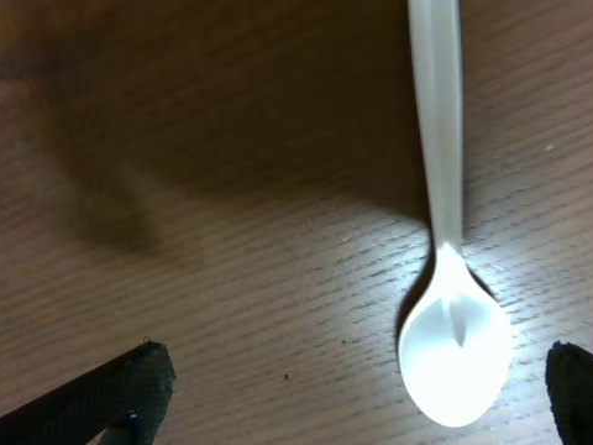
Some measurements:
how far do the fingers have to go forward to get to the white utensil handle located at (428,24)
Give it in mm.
43
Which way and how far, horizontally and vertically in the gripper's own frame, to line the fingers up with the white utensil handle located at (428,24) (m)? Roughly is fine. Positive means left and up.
[-0.02, 0.07]
